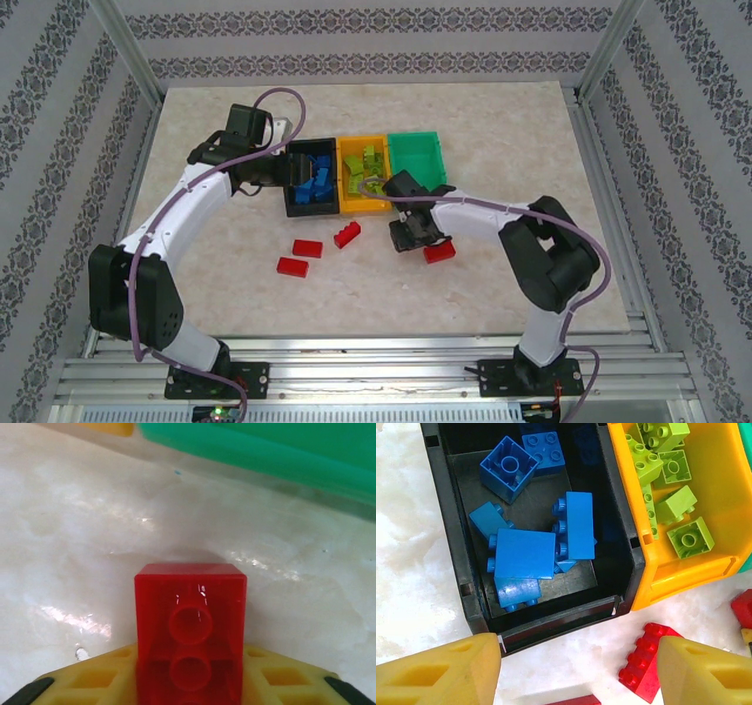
[request] The black bin at (436, 477) is how far from the camera?
Options: 166mm | 328mm
[reply] 166mm
[request] Hey, is the orange-yellow bin at (713, 462) within 600mm of your fingertips right now?
Options: No | Yes
[reply] Yes
[request] Up or down in my own frame, to aim at the black bin at (436, 477)?
Options: up | down
[reply] up
[request] In this wrist-cam shot, is the black bin at (436, 477) on the left or the right side of the fingers?
Options: right | left
[reply] left
